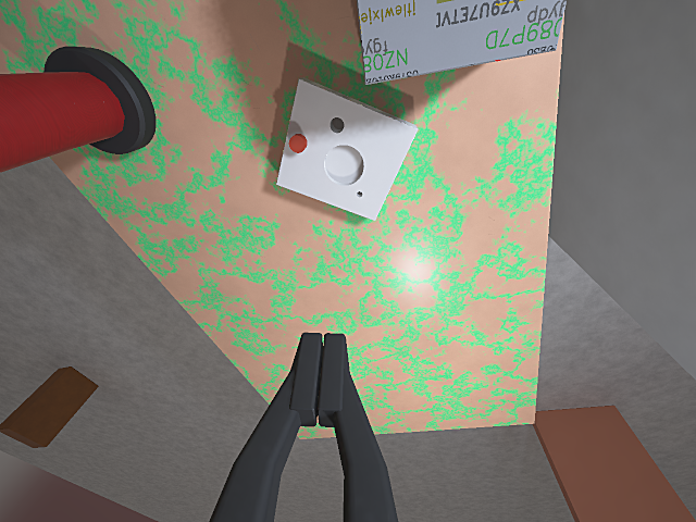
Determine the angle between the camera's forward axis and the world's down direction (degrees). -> 35 deg
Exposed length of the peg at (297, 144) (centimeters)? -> 0.9 cm
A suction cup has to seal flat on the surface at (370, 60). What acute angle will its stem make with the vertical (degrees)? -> 1 deg
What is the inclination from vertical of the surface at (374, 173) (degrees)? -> 90 deg
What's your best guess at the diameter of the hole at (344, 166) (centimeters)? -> 4.0 cm
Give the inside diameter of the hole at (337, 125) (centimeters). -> 1.3 cm
